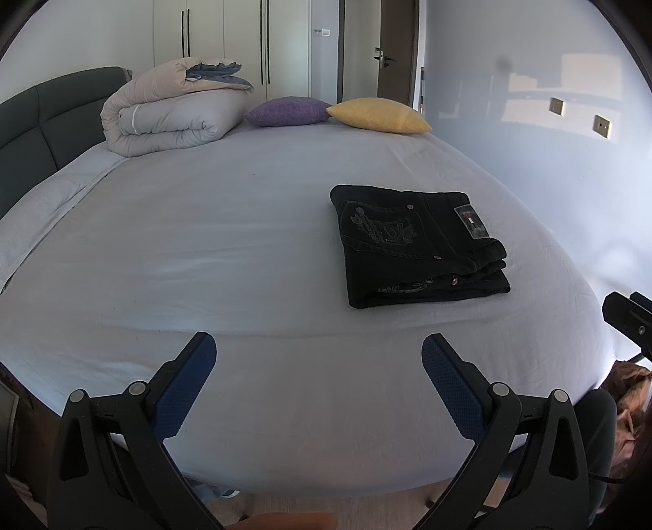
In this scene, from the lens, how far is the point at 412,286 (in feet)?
0.996

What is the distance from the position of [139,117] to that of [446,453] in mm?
1373

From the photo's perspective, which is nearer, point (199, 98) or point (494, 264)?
point (494, 264)

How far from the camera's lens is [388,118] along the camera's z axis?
0.897 metres

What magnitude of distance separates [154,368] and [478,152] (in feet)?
6.926

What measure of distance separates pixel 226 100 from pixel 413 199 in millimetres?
986

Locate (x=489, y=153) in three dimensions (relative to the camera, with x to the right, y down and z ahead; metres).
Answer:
(1.187, -0.800, 1.380)

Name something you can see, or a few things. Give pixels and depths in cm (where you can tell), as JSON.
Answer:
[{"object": "white bed sheet", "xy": [203, 244]}, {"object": "yellow cushion", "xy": [378, 115], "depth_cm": 90.2}, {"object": "dark headboard", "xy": [53, 118]}, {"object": "purple cushion", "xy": [289, 111], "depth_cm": 102.2}, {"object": "rolled duvet", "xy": [171, 118], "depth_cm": 79.8}]

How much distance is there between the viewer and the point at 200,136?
88.0 centimetres

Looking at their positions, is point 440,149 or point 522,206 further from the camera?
point 440,149

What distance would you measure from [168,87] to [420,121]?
108.4 cm

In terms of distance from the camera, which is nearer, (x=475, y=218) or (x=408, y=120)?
(x=475, y=218)

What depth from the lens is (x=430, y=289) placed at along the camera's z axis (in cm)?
30.1

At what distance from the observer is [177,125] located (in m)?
0.826

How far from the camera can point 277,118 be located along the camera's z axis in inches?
40.42

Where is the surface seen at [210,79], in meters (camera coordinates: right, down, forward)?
(-0.507, -0.852, 0.846)

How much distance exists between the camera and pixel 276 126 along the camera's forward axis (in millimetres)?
1056

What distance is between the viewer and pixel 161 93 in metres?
0.725
